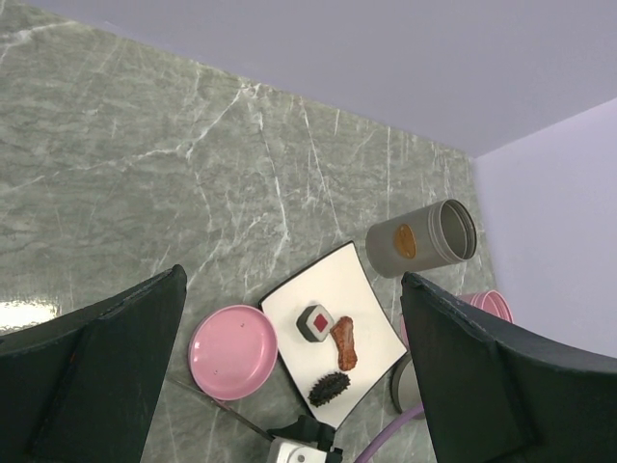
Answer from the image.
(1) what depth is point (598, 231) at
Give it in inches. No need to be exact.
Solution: 33
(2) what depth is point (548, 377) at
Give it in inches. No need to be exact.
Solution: 2
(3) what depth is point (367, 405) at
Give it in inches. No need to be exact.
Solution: 23
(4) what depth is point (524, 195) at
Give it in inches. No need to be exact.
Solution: 38
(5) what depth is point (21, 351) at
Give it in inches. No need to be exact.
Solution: 3
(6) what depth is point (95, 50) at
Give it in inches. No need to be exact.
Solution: 18
